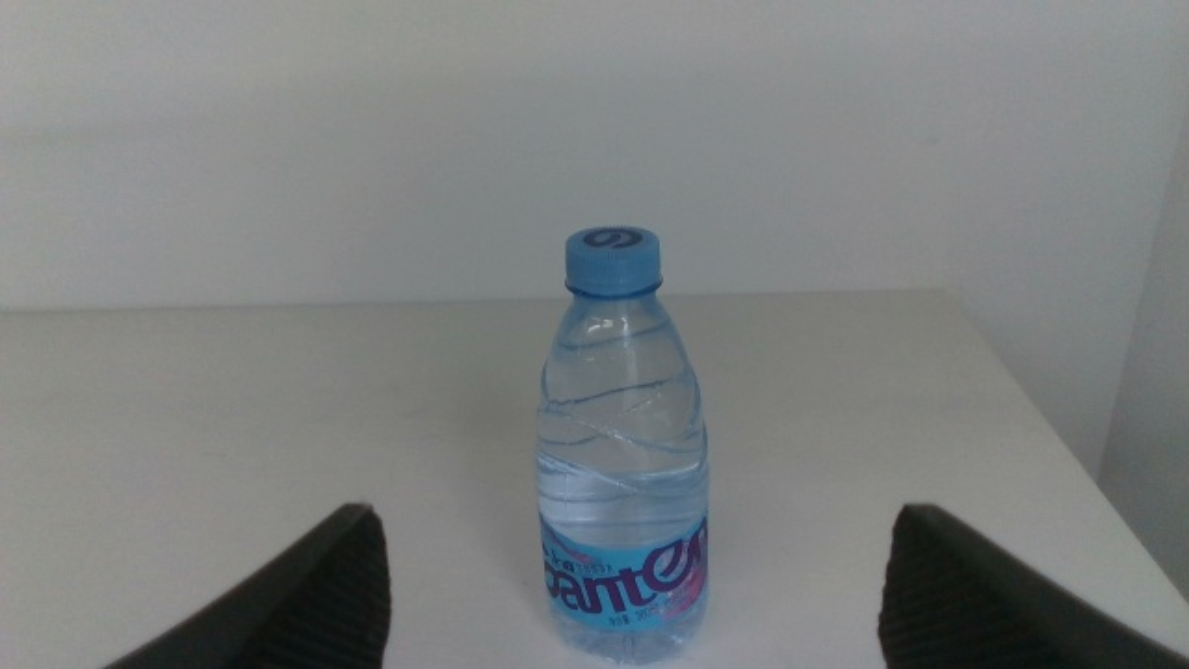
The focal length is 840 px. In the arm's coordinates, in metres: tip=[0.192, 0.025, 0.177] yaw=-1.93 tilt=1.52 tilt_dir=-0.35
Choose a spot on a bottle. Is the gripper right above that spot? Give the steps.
Bottle: at (621, 433)
Where the gripper would land: below the picture
Offset right in the picture ~ -0.001 m
Offset up in the picture ~ 0.140 m
Picture right, in the arm's axes = (cos(yaw), sin(yaw)) = (cos(-1.93), sin(-1.93)) = (-0.352, -0.936)
Picture up, in the arm's axes = (-sin(yaw), cos(yaw)) = (0.936, -0.352)
Move = offset right * picture right + offset up * picture up = -0.001 * (-0.352, -0.936) + 0.140 * (0.936, -0.352) = (0.131, -0.048) m
Goal = tip + move = (0.192, 0.025) + (0.131, -0.048) = (0.323, -0.023) m
Length of the move = sqrt(0.131**2 + (-0.048)**2) = 0.140 m
Lined up (within 0.02 m)? 0.140 >= 0.02, so no
